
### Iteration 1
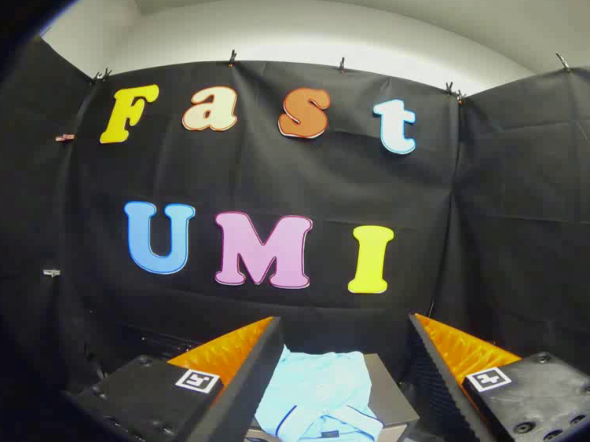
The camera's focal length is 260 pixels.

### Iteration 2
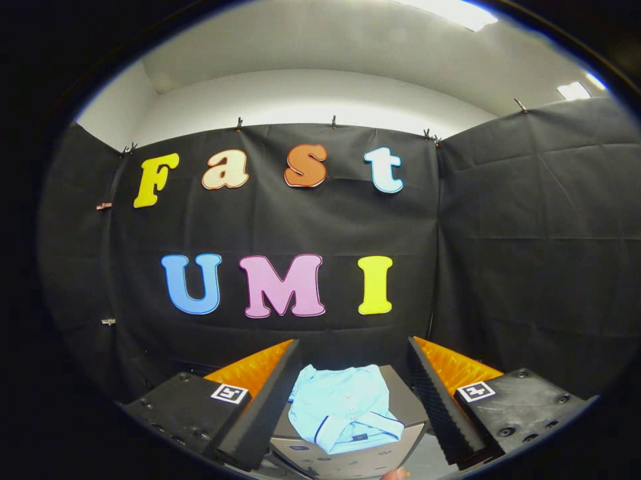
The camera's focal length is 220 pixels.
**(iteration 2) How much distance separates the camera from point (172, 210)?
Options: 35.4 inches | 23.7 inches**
35.4 inches

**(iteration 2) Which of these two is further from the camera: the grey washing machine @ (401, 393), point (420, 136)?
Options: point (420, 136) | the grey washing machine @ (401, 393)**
point (420, 136)

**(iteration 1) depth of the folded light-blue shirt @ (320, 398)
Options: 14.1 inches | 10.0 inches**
14.1 inches

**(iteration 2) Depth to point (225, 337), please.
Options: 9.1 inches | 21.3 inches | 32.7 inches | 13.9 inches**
32.7 inches

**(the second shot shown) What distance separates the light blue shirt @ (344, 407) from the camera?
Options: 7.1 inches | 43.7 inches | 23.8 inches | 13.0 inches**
13.0 inches

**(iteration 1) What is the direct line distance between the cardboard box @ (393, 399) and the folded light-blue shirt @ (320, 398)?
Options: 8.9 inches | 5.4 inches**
5.4 inches

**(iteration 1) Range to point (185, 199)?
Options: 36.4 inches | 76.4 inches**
36.4 inches

